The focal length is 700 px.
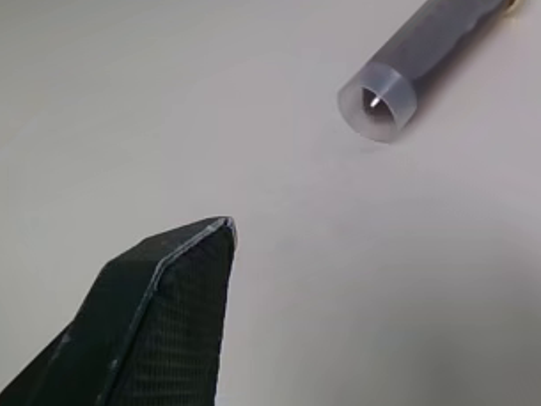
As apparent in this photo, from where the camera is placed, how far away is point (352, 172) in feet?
0.846

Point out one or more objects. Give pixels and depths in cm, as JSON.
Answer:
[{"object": "brown tube", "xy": [431, 45], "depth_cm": 27.3}]

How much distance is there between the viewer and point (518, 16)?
315mm

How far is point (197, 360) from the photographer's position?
8.6cm

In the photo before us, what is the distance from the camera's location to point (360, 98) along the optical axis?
0.269 meters

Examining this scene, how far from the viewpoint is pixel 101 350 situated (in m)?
0.068

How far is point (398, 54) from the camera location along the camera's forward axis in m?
0.270

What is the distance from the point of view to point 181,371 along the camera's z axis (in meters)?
0.080

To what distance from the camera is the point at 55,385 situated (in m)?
0.065
